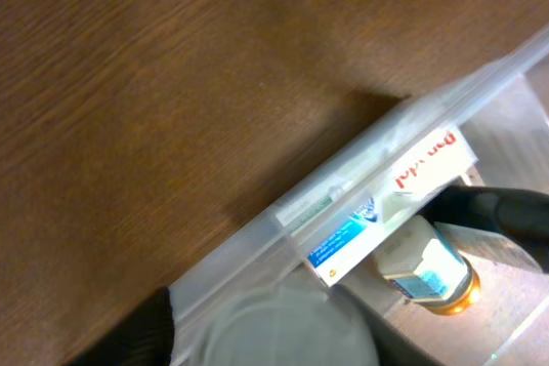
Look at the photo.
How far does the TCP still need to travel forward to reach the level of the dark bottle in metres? 0.073 m.
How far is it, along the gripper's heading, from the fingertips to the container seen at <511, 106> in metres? 0.106 m.
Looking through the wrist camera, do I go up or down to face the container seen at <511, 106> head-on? Up.
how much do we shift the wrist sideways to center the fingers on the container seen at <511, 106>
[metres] 0.137 m right.
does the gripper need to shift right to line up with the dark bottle Yep.
